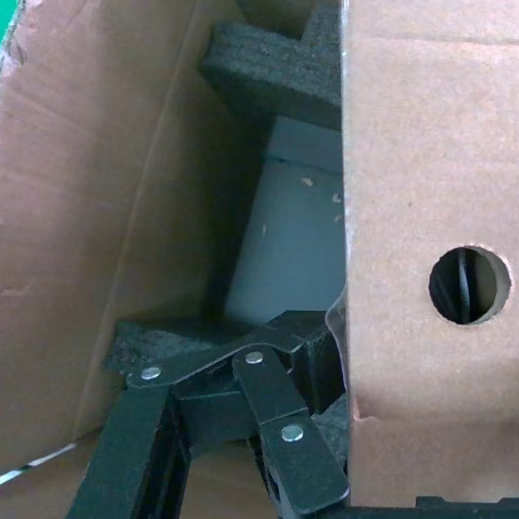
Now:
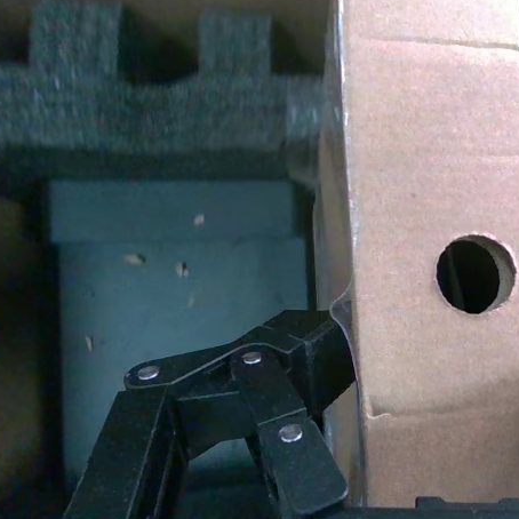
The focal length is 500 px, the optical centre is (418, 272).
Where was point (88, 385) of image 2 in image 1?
[252, 263]
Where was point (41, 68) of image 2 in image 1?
[304, 43]
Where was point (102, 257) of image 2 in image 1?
[287, 178]
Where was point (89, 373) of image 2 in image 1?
[255, 254]
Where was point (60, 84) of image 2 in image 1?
[311, 55]
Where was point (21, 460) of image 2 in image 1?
[196, 298]
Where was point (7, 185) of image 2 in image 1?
[248, 113]
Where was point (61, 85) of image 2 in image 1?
[311, 56]
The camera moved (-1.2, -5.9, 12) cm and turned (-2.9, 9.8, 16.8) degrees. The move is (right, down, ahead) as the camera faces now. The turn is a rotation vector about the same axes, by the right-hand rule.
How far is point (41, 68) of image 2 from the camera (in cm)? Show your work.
In image 1: (304, 43)
Lens distortion: small
Without the rotation = (304, 43) rotated by (2.9, -9.8, -16.8) degrees = (134, 55)
Shift in x = 134 - 41 = 93 px
Pixels from centre = 134 - 418 = -284 px
Depth = (focal length * move right - pixels from centre * move ahead) / shift = (500 * (-1.2) - (-284) * 12) / 93 = (-600 - (-3408)) / 93 = 2808 / 93 = 30.2 cm
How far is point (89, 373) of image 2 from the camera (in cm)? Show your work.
In image 1: (255, 254)
Lens distortion: small
Without the rotation = (255, 254) rotated by (2.9, -9.8, -16.8) degrees = (153, 291)
Shift in y = 291 - 373 = -82 px
Pixels from centre = 291 - 272 = 19 px
Depth = (focal length * move down - pixels from centre * move ahead) / shift = (500 * (-5.9) - 19 * 12) / (-82) = (-2950 - 228) / (-82) = -3178 / (-82) = 38.8 cm
